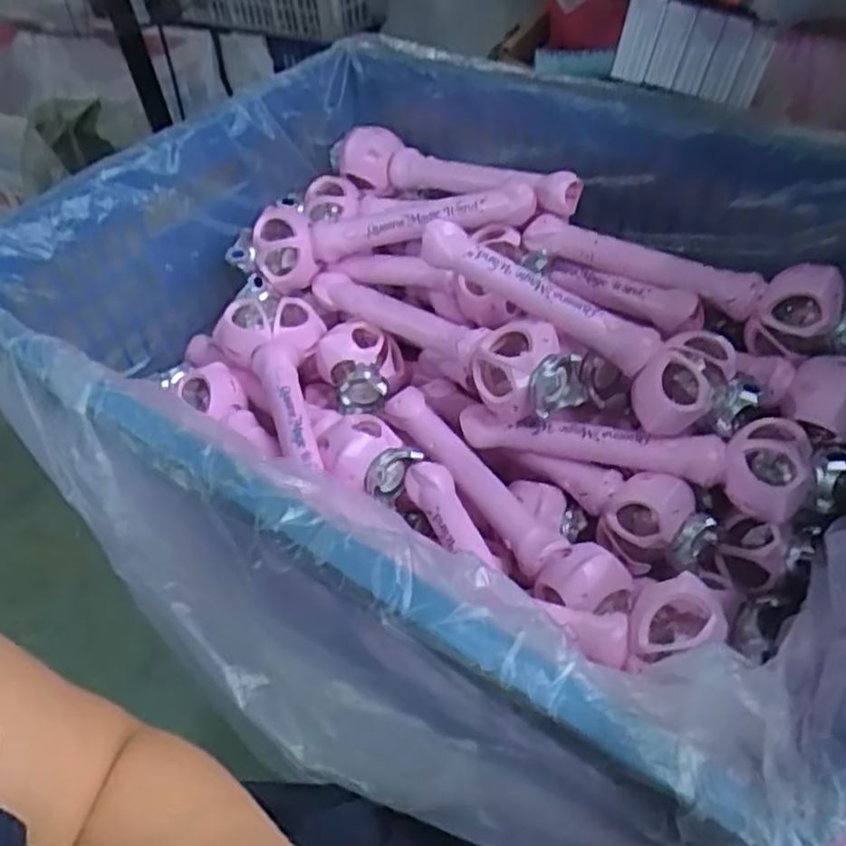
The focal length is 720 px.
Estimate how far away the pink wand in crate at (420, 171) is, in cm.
87.1
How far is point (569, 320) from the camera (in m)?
0.702
